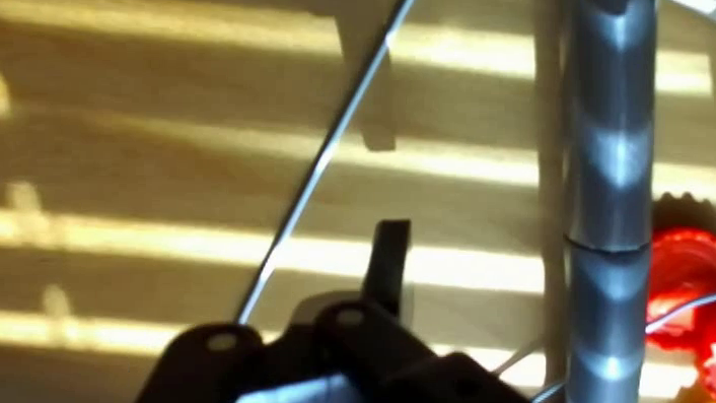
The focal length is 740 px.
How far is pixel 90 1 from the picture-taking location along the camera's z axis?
176 millimetres

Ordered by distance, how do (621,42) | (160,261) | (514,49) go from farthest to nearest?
1. (160,261)
2. (514,49)
3. (621,42)

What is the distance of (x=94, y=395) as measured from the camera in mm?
204

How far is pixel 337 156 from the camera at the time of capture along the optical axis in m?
0.180

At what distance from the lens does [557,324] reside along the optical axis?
185 millimetres

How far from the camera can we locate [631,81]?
13.8 centimetres

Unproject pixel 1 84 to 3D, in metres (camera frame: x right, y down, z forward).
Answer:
(-0.081, -0.027, 0.184)

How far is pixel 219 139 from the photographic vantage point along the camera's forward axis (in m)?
0.182

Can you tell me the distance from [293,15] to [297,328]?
79mm

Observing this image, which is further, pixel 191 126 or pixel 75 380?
pixel 75 380

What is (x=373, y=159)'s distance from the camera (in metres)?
0.179

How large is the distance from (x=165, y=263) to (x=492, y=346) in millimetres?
84

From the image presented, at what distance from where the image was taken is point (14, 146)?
18.8 centimetres

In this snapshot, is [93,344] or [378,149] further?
[93,344]

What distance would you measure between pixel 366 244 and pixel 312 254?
14mm

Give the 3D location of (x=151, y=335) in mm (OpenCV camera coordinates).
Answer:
(-51, 33, 198)

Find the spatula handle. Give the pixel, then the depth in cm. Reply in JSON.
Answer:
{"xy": [612, 92], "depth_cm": 13.9}
